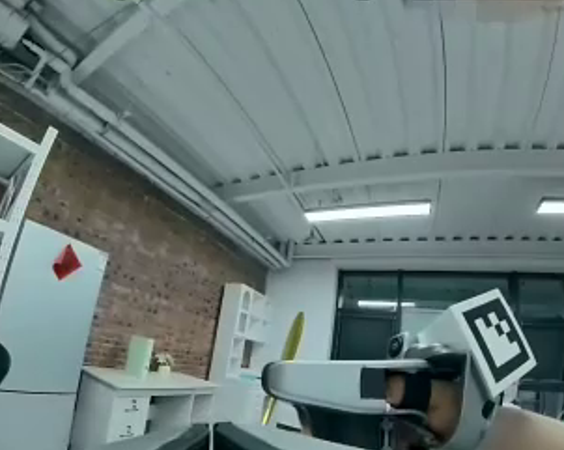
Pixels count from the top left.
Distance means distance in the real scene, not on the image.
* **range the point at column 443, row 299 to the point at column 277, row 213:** 2.76 meters
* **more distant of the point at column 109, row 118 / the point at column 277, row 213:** the point at column 277, row 213
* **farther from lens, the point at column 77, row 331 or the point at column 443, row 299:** the point at column 443, row 299
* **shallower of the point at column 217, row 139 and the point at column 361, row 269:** the point at column 217, row 139
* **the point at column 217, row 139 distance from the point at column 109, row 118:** 1.04 meters
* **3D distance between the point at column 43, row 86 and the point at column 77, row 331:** 1.74 meters
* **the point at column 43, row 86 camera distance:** 1.51 meters
